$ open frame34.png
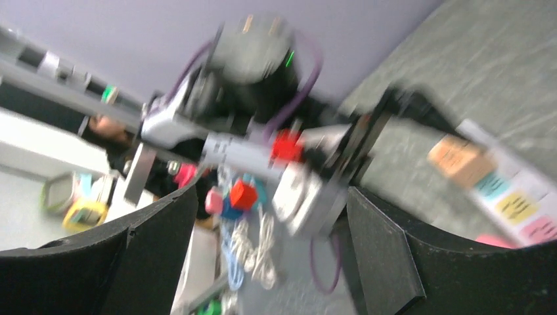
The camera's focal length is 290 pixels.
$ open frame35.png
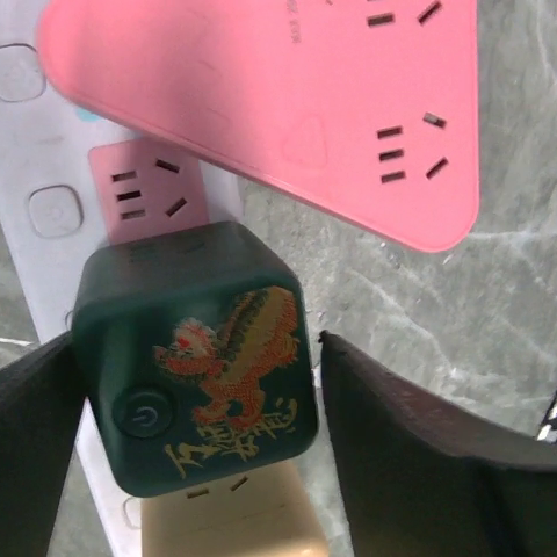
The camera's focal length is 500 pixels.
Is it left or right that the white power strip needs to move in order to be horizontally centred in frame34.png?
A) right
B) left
B
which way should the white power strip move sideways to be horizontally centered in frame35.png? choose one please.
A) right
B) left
A
